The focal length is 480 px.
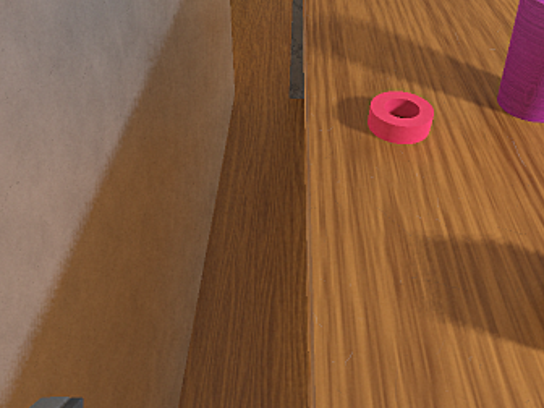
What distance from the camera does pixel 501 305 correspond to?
30.5 cm

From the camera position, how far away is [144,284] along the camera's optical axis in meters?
0.809

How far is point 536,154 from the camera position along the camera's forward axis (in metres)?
0.414

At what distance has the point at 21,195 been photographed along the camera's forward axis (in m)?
0.421

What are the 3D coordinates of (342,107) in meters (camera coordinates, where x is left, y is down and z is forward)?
(-0.069, -0.093, 0.462)

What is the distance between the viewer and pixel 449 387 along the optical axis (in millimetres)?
267

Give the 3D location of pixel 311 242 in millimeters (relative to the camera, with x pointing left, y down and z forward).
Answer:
(-28, 27, 341)

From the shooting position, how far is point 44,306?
47.2cm

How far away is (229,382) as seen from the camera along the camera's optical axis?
3.813 feet

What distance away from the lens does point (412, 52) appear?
21.42 inches

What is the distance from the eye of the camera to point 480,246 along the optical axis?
339 millimetres
